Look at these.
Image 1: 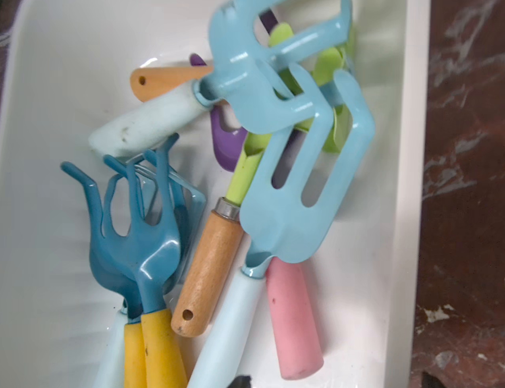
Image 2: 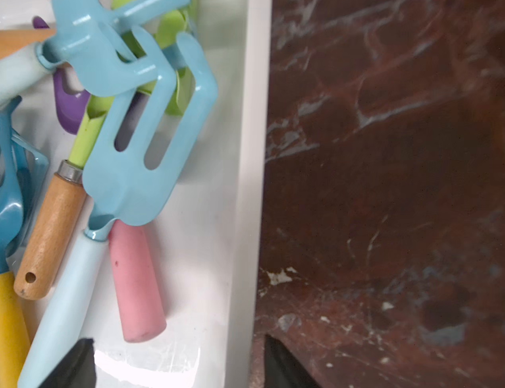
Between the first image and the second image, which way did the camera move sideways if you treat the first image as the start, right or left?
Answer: right
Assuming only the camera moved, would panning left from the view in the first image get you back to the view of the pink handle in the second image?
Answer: no
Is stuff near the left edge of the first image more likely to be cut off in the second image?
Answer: yes
